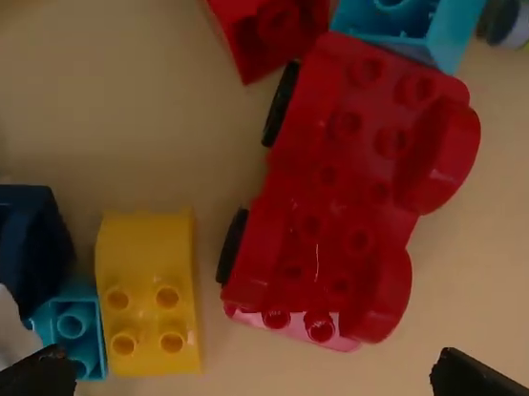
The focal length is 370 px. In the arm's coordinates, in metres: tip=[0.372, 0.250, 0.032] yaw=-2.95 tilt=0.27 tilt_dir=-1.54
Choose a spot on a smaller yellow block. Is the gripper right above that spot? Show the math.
Smaller yellow block: at (148, 309)
Going straight down, the gripper lands at: (247, 316)
Error right in the picture ≈ -0.033 m
Error up in the picture ≈ 0.003 m
Picture right, in the arm's axes = (cos(yaw), sin(yaw)) = (cos(-2.95), sin(-2.95)) = (-0.982, -0.190)
Picture up, in the arm's axes = (-sin(yaw), cos(yaw)) = (0.190, -0.982)
Move = error right × picture right + error up × picture up = -0.033 × (-0.982, -0.190) + 0.003 × (0.190, -0.982) = (0.033, 0.003) m
New position = tip + move = (0.372, 0.250) + (0.033, 0.003) = (0.405, 0.253) m
Length of the move = √(0.033² + 0.003²) = 0.033 m
Lined up (within 0.02 m)? 0.033 ≥ 0.02, so no
